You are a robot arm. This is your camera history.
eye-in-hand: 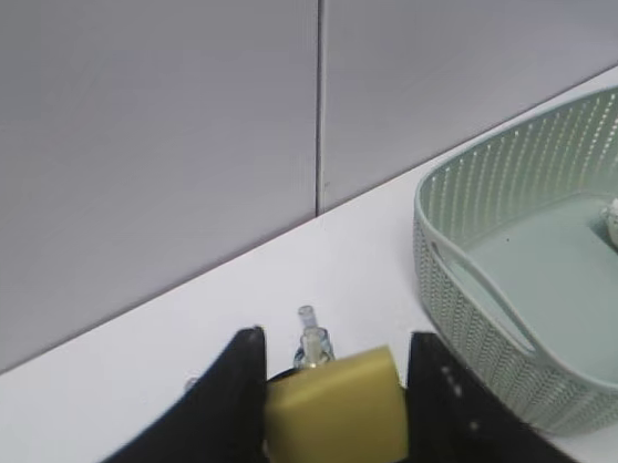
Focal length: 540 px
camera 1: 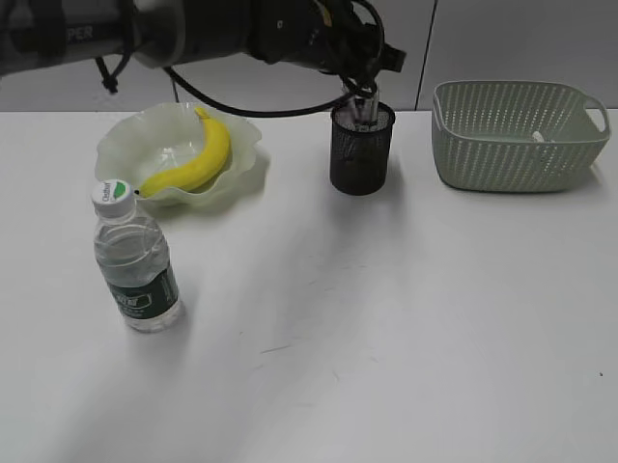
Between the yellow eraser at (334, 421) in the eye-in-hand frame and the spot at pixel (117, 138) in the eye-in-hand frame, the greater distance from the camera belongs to the spot at pixel (117, 138) in the eye-in-hand frame.
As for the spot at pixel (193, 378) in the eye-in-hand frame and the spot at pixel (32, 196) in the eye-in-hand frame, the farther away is the spot at pixel (193, 378) in the eye-in-hand frame.
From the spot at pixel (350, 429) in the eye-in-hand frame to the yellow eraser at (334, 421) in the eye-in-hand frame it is 4 mm.
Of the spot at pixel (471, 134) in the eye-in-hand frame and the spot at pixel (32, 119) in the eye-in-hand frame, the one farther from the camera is the spot at pixel (471, 134) in the eye-in-hand frame.
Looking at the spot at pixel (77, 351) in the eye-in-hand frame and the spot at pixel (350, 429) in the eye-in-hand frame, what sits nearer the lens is the spot at pixel (350, 429) in the eye-in-hand frame.
